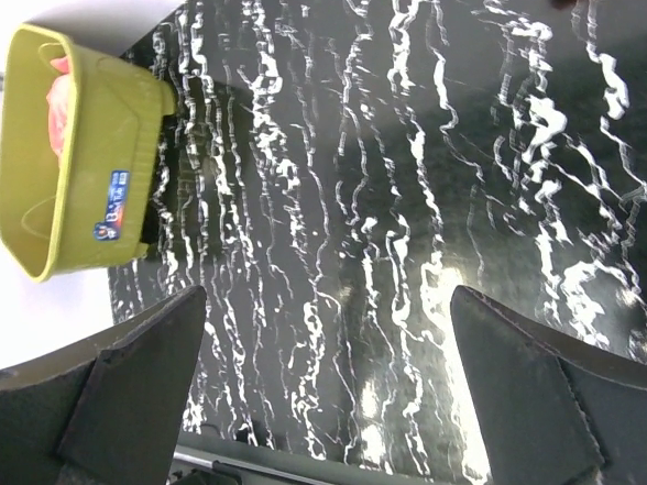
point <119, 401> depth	9.0 cm.
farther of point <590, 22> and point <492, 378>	Point <590, 22>.
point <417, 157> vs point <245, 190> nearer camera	Point <417, 157>.
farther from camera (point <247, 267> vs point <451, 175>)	Point <247, 267>.
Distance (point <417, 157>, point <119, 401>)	40.9 cm.
